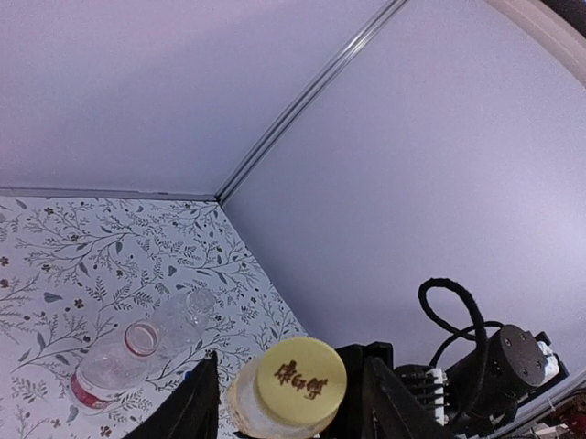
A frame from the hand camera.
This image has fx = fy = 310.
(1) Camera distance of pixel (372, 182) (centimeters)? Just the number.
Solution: 73.8
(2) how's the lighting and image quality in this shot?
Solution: it's a bit dim with a purplish tint, and the picture looks slightly soft and grainy.
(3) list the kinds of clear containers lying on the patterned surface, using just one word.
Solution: bottles
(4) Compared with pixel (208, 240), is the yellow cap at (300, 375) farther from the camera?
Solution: no
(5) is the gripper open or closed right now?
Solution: open, fingers apart
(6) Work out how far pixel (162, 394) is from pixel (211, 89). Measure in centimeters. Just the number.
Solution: 57.7
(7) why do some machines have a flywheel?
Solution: a flywheel stores spinning energy so the machine runs more smoothly.
